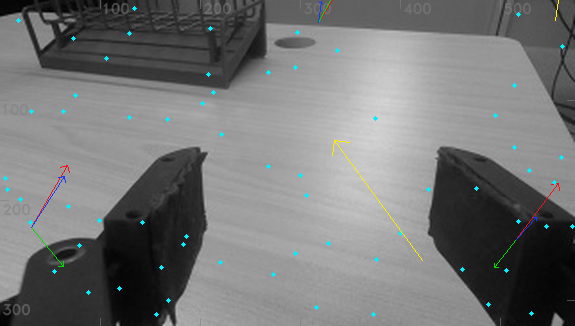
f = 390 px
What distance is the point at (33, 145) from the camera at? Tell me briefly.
Its depth is about 10.6 in.
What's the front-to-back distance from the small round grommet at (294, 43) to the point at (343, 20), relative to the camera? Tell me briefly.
Approximately 50.0 in.
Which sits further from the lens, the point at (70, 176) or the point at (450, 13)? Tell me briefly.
The farther one is the point at (450, 13).
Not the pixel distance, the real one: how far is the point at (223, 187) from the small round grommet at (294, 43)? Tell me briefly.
10.9 in or so.
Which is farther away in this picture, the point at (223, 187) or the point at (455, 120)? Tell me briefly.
Farther: the point at (455, 120)
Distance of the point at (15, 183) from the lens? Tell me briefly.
The depth is 9.2 in.
